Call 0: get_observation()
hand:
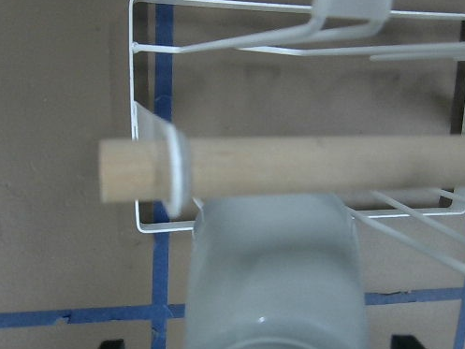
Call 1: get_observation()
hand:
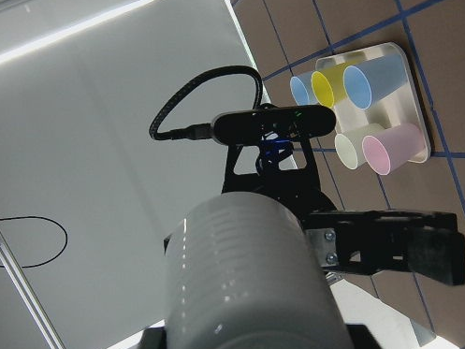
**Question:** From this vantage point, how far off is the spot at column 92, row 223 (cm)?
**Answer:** The camera is 179.9 centimetres from the spot at column 92, row 223.

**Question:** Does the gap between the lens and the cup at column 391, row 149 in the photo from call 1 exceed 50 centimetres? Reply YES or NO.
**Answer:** YES

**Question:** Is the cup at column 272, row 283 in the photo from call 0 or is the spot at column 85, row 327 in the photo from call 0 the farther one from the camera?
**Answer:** The more distant is the spot at column 85, row 327 in the photo from call 0.

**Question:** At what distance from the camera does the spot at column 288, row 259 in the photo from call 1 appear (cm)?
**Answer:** I'd say 14.8 centimetres.

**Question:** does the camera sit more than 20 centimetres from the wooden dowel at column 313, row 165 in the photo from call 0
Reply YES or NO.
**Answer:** NO

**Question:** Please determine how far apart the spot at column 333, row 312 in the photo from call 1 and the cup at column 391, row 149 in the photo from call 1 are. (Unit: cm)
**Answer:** Close to 66.0 centimetres.

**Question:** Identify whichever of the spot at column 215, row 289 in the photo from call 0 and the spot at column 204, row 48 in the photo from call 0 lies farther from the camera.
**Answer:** The spot at column 204, row 48 in the photo from call 0.

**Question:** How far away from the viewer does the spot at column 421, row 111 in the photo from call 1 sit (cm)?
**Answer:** The spot at column 421, row 111 in the photo from call 1 sits about 74.7 centimetres away.

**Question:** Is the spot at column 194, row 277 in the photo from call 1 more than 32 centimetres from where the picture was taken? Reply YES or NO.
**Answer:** NO

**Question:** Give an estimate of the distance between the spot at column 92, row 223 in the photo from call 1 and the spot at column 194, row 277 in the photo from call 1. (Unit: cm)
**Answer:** Just about 175.7 centimetres.

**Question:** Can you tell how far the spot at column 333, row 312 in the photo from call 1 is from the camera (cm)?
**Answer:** The camera is 13.5 centimetres from the spot at column 333, row 312 in the photo from call 1.

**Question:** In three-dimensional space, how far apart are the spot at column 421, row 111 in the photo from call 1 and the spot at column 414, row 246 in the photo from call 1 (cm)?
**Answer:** Roughly 60.0 centimetres.

